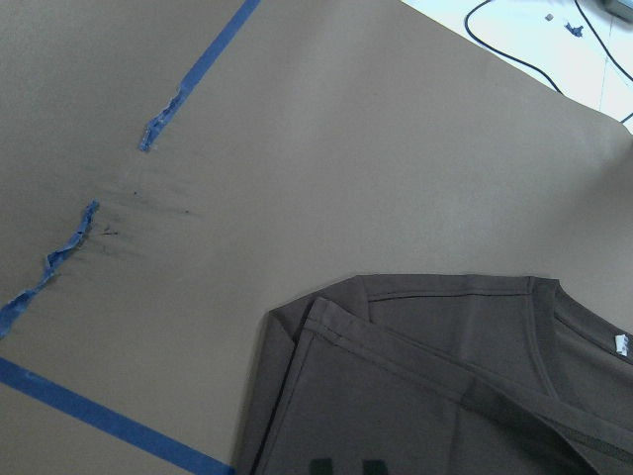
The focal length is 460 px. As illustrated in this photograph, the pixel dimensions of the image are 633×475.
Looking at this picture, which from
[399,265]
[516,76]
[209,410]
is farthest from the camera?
[516,76]

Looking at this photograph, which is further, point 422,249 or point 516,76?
point 516,76

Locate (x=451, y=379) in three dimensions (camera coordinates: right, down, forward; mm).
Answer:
(85, 88, 291)

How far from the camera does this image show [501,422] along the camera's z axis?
28.9cm

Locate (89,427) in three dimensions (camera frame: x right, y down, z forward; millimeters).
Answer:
(-113, 94, 229)

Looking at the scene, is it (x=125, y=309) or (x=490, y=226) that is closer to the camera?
(x=125, y=309)

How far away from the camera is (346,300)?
0.292 m

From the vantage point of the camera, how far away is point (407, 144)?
0.356m

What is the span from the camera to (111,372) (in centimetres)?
24.1

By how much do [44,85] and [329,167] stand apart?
192mm

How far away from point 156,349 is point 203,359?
2.6cm

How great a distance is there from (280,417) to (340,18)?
319 mm

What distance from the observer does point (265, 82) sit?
0.341 m

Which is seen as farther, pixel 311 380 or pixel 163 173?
pixel 163 173

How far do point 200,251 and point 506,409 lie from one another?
217 mm

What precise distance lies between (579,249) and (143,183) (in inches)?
12.86

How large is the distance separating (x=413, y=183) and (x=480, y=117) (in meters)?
0.102

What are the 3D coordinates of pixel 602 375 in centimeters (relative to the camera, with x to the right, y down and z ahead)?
(20.2, 9.6, 32.4)

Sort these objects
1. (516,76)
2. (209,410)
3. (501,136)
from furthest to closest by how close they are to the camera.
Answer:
(516,76) → (501,136) → (209,410)

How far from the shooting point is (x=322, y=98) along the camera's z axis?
351mm

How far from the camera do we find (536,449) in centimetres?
28.7

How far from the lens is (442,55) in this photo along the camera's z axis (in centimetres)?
40.7

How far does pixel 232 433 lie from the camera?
0.245 metres
